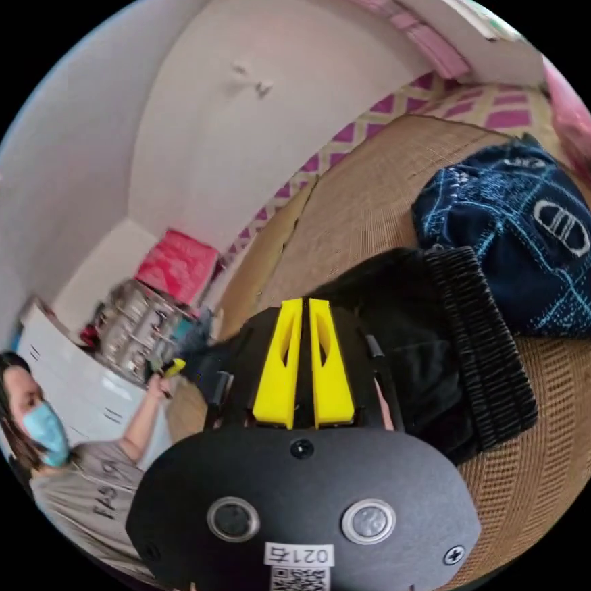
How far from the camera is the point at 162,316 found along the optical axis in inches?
94.93

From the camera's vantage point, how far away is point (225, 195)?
6.329 feet

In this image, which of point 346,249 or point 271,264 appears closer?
point 346,249

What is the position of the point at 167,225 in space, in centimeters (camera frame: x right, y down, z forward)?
(-196.1, -107.6, 248.7)

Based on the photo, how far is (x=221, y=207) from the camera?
6.779 ft

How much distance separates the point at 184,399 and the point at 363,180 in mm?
1302

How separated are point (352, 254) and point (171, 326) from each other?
2.879 metres

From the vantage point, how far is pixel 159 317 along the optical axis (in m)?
2.389

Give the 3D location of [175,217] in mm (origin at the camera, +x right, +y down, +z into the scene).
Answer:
(-1735, -1115, 2352)

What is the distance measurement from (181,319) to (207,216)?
1.490 metres

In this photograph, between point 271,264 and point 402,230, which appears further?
point 271,264

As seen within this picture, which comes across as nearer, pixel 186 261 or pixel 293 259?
pixel 293 259

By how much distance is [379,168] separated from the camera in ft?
1.976

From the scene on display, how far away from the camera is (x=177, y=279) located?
2.384 metres

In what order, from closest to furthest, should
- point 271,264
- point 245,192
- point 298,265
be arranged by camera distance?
point 298,265 → point 271,264 → point 245,192

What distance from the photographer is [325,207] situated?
783 millimetres

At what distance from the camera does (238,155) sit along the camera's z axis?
5.088ft

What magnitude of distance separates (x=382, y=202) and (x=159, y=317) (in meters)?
2.991

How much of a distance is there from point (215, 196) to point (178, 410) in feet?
6.936

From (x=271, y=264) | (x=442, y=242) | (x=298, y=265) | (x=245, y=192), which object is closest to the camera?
(x=442, y=242)

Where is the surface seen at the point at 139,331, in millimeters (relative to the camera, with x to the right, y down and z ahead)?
(-2217, 477, 2188)

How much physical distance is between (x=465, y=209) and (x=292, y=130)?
5.594ft

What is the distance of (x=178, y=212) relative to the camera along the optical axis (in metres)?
2.269
